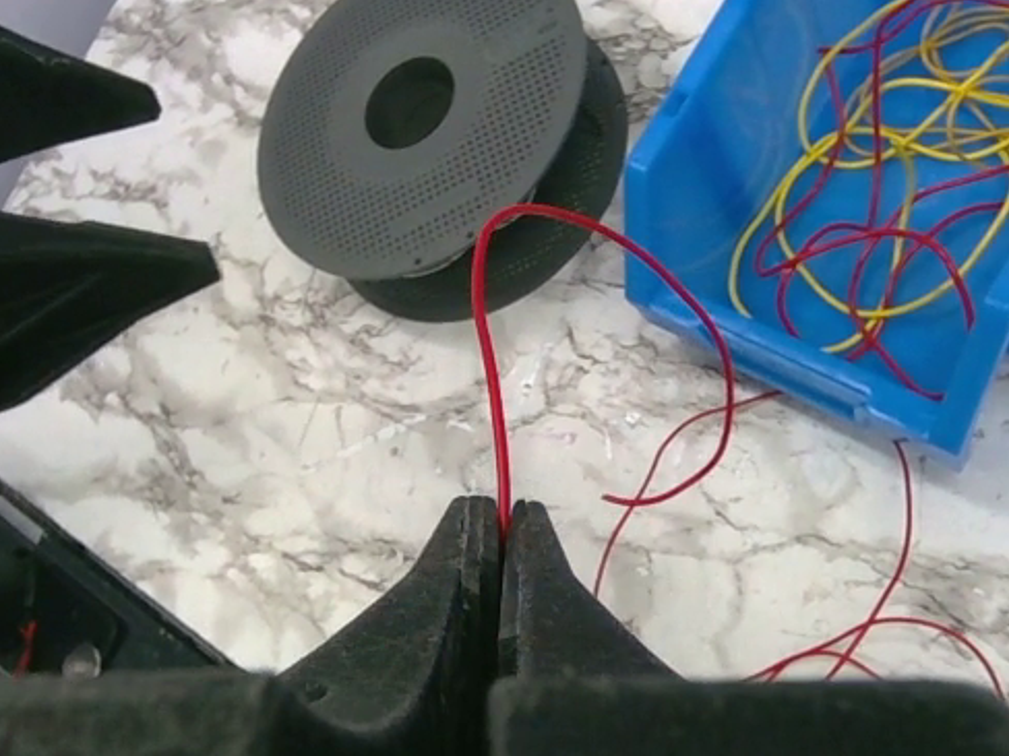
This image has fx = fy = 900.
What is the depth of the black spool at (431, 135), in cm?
46.0
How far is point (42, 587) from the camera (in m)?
0.569
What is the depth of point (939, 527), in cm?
36.9
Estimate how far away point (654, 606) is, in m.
0.409
